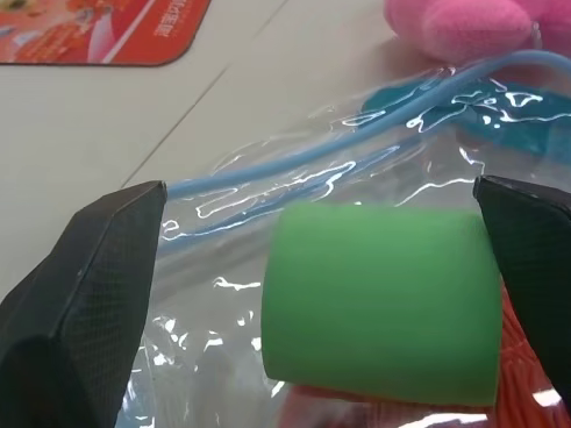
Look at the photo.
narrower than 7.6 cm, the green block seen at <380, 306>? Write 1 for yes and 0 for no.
1
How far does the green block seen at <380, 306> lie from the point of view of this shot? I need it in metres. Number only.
0.089
